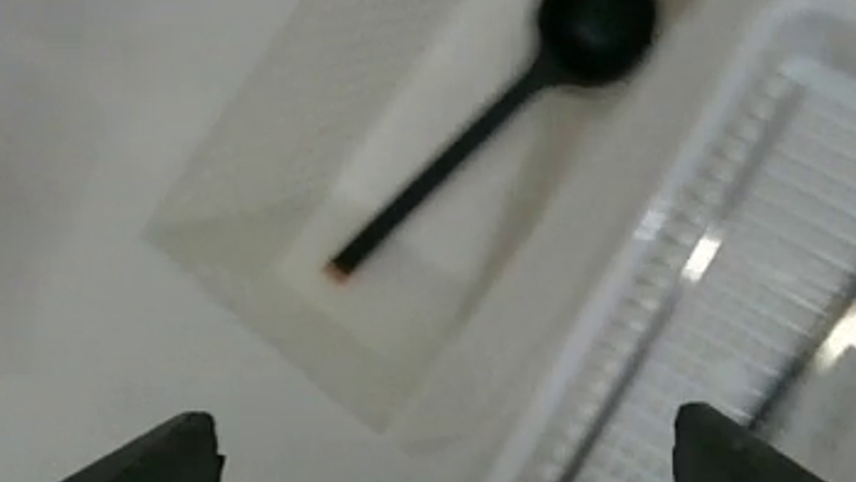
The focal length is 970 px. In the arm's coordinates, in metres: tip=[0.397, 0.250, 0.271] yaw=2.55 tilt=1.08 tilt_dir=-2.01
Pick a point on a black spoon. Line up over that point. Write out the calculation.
Black spoon: at (597, 15)
Spot straight below the gripper: (638, 464)
Offset right in the image ≈ -0.001 m
Offset up in the image ≈ 0.159 m
Image right, in the arm's axes = (cos(yaw), sin(yaw)) = (cos(2.55), sin(2.55)) = (-0.830, 0.558)
Image up, in the arm's axes = (-sin(yaw), cos(yaw)) = (-0.558, -0.830)
Move = offset right · image right + offset up · image up = -0.001 · (-0.830, 0.558) + 0.159 · (-0.558, -0.830) = (-0.088, -0.133) m
Goal = tip + move = (0.397, 0.250) + (-0.088, -0.133) = (0.309, 0.117) m
Distance to move = √((-0.088)² + (-0.133)²) = 0.159 m
Lined up to begin with (within 0.02 m)? 0.159 ≥ 0.02, so no
